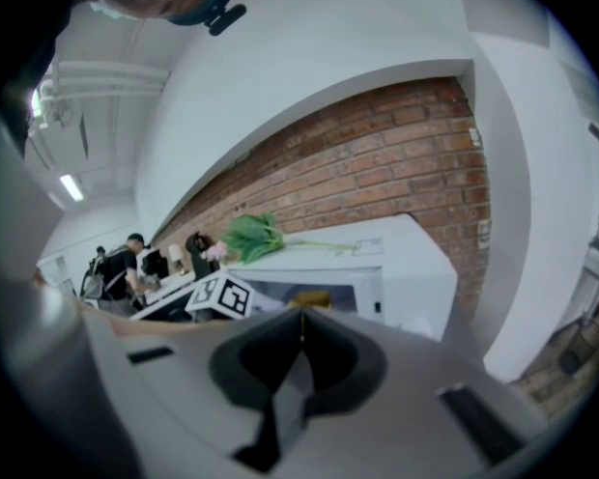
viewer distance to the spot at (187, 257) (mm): 1454
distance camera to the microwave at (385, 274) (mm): 143
